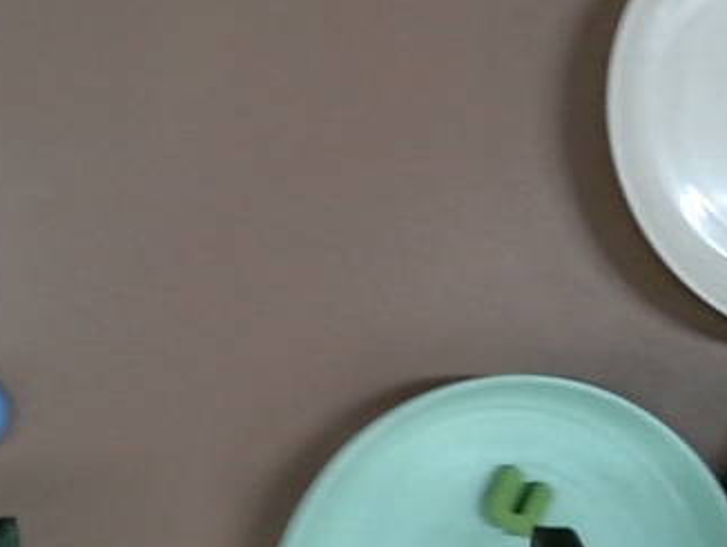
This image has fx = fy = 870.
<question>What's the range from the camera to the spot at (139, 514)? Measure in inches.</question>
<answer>13.7 inches.</answer>
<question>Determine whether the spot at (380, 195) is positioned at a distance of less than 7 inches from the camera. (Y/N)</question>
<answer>N.</answer>
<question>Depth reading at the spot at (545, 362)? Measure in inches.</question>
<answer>14.9 inches.</answer>
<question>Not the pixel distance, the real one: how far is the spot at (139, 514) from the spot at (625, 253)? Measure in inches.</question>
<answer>9.2 inches.</answer>
